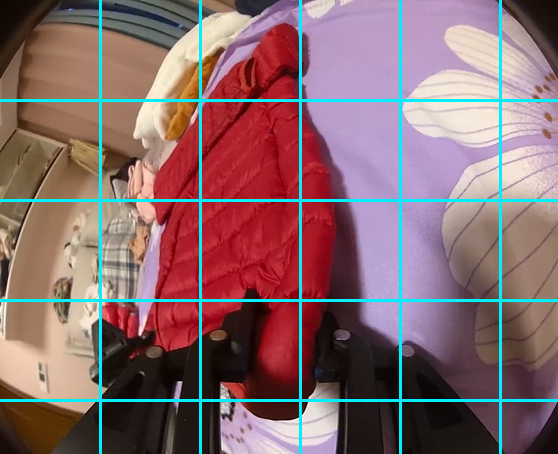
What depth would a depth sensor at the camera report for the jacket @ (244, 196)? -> approx. 15.9 cm
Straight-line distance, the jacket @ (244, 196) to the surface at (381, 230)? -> approx. 10.4 cm
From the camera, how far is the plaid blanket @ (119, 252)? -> approx. 89.9 cm
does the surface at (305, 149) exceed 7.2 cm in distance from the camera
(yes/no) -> yes
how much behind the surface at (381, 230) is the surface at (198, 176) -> approx. 17.8 cm
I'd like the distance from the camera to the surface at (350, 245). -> approx. 10.3 cm
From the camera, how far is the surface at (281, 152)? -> approx. 13.9 cm
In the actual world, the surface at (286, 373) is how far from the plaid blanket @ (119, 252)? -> approx. 117.7 cm
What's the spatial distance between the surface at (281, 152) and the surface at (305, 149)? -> approx. 2.2 cm
